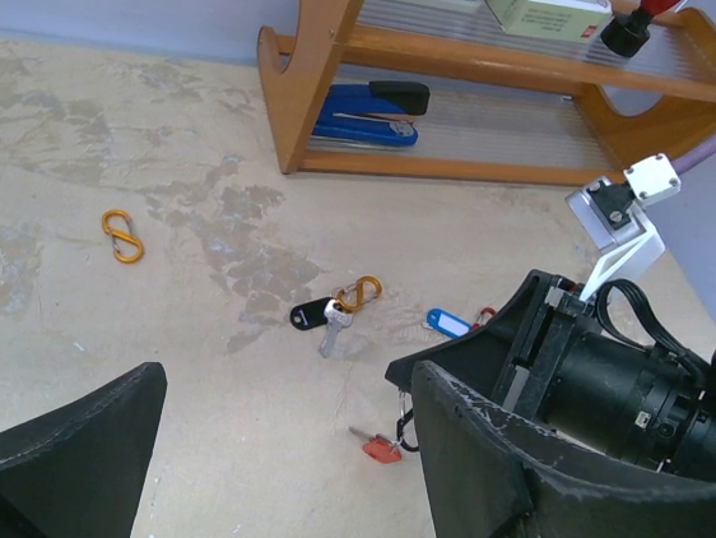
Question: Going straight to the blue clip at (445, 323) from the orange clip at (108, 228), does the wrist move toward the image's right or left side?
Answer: Right.

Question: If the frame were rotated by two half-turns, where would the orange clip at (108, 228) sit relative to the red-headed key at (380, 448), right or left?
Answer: Left.

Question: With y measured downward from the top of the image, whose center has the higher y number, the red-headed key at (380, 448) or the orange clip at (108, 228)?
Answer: The red-headed key.

